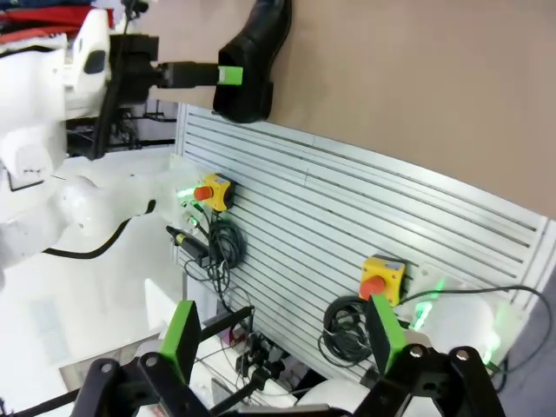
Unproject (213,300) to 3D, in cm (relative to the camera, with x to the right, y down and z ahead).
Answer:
(-22.9, 30.4, 109.1)

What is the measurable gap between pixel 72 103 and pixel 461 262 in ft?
2.068

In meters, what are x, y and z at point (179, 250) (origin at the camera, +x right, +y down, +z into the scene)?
(-0.349, 0.126, 1.089)

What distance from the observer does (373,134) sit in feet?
1.397

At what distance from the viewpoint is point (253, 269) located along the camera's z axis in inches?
34.05

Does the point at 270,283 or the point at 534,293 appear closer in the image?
the point at 534,293

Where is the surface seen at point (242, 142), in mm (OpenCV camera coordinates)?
(-88, -186, 793)

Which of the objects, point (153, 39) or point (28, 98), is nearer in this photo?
point (28, 98)

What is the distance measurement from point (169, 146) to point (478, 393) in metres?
1.300

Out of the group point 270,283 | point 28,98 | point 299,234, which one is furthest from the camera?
point 270,283

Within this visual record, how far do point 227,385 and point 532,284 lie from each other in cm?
86.8

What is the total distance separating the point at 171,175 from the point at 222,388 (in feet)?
2.255

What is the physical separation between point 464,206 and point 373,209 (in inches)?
7.10

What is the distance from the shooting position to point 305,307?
2.515ft

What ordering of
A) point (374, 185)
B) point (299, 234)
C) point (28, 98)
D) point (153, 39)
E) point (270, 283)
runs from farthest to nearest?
point (270, 283), point (299, 234), point (374, 185), point (153, 39), point (28, 98)

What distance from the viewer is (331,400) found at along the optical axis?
281mm

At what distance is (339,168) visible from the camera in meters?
0.628

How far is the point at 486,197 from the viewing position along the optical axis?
1.473 ft

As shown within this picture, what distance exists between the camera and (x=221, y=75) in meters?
0.366

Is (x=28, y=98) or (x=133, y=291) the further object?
(x=133, y=291)

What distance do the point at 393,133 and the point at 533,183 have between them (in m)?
0.204

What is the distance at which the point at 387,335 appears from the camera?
4.47 inches

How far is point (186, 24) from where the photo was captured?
642 mm
